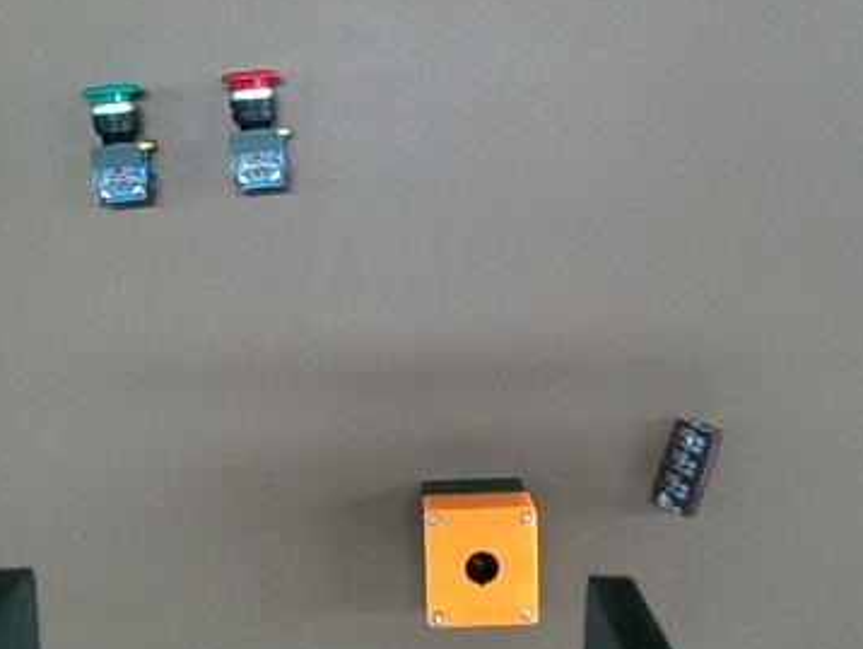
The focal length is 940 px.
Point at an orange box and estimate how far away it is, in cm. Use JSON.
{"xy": [480, 522], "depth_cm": 59.4}
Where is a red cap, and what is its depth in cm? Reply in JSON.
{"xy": [244, 80], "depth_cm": 60.8}
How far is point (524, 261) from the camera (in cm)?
64.3
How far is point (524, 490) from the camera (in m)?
0.634
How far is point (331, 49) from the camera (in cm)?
63.3
